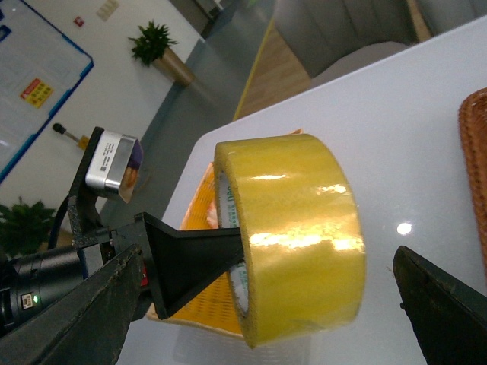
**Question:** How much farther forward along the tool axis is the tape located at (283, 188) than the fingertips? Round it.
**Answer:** 2 centimetres

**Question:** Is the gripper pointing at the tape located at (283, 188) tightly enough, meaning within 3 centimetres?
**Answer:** Yes

